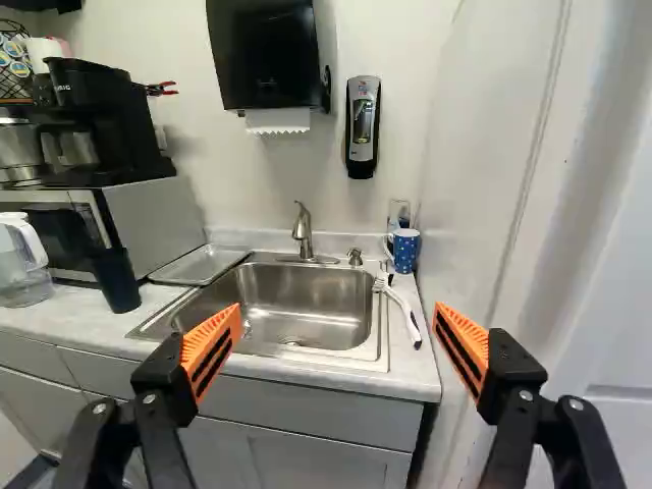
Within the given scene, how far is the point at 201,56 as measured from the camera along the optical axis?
0.823m

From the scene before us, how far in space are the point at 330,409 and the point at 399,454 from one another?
0.192 meters

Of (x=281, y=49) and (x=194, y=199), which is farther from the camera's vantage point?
(x=194, y=199)

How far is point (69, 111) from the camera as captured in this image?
0.612 meters

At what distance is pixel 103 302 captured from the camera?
699 millimetres

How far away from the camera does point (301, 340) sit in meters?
0.827

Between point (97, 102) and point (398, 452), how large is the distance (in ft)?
3.819

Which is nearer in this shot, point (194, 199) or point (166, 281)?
point (166, 281)

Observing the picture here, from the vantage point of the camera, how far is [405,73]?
2.409 feet

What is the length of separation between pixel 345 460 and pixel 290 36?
1.025 meters

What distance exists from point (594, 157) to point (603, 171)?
0.037ft

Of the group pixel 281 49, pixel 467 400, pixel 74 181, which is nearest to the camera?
pixel 467 400

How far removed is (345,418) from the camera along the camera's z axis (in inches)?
19.78

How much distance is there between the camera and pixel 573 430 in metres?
0.088

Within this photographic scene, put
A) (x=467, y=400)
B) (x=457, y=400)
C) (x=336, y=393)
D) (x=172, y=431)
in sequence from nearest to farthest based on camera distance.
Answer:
1. (x=172, y=431)
2. (x=467, y=400)
3. (x=457, y=400)
4. (x=336, y=393)

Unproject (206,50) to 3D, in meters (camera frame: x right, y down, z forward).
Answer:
(-0.440, -0.699, 0.813)

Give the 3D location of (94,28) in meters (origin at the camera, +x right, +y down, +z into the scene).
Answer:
(-0.885, -0.834, 0.832)

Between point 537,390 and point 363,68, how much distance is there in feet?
2.987

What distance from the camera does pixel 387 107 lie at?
30.84 inches

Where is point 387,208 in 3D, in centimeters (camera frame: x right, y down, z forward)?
(20.3, -17.5, 92.5)

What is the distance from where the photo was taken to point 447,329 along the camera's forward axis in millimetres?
155

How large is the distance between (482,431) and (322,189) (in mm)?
836

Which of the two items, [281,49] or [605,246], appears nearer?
[605,246]
